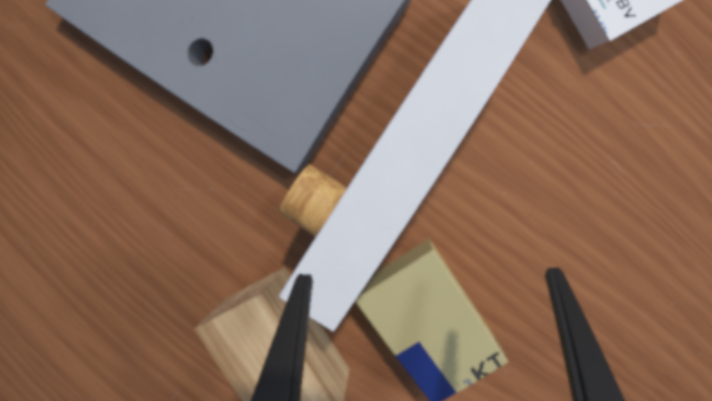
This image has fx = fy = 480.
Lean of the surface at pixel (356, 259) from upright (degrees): 90
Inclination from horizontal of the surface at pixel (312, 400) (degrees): 0
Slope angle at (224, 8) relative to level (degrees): 0
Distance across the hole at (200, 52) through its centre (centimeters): 1.5
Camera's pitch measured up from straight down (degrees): 8
